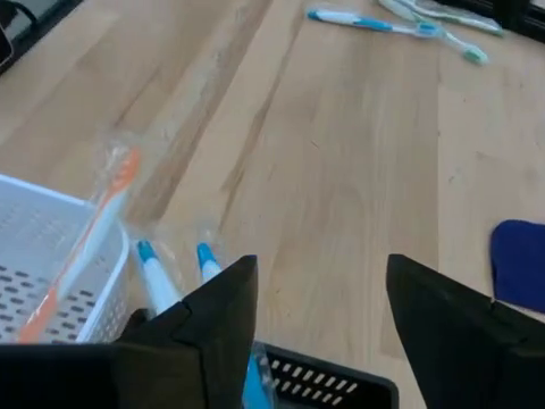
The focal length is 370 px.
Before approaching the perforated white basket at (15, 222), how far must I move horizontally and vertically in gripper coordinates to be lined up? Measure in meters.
To line the gripper up with the perforated white basket at (15, 222) in its own frame, it should move 0.166 metres to the left and 0.026 metres down.
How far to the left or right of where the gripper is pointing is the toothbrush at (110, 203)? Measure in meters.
0.096 metres to the left to line up with the toothbrush at (110, 203).
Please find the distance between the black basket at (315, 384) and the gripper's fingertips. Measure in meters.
approx 0.138 metres
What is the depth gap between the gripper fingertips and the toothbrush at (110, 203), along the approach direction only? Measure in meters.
About 0.071 metres along the axis.
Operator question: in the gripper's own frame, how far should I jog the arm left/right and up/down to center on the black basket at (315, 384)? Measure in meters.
The in-plane displacement from the gripper axis to the black basket at (315, 384) amounts to 0.007 metres to the right and 0.119 metres down.
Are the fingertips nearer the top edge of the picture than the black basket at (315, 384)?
Yes.
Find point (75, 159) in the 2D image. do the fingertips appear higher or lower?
The fingertips are lower in the 2D image.
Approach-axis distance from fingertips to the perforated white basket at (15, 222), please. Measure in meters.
0.095 metres from the fingertips.
